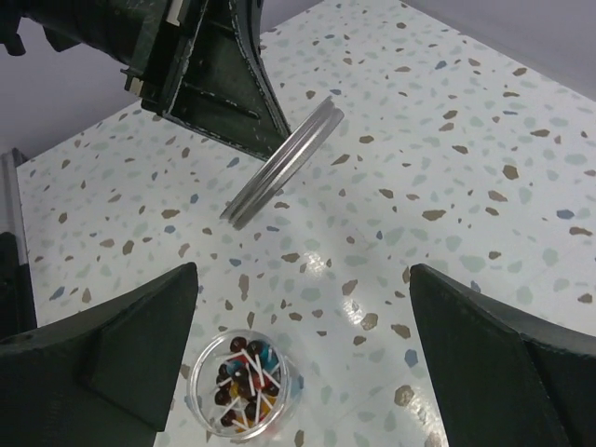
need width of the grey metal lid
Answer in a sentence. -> For the grey metal lid, the width is 11 millimetres.
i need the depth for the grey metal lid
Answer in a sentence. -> The camera is separated from the grey metal lid by 151 millimetres.
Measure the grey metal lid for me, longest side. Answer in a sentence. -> The overall length of the grey metal lid works out to 70 millimetres.
